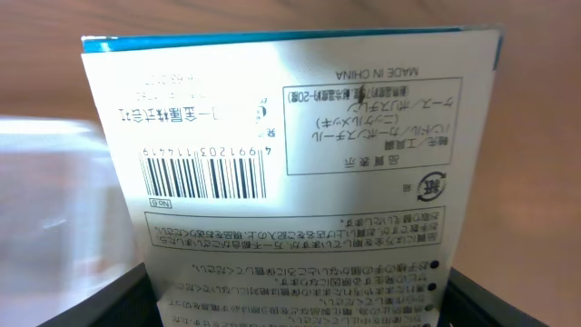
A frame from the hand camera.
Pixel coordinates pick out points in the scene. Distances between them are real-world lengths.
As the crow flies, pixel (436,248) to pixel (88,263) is 38.1 cm.
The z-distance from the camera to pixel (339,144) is 5.6 cm.
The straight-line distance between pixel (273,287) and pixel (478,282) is 36.2 cm.
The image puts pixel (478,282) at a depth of 33.4 cm.
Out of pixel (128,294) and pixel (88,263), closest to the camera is pixel (128,294).
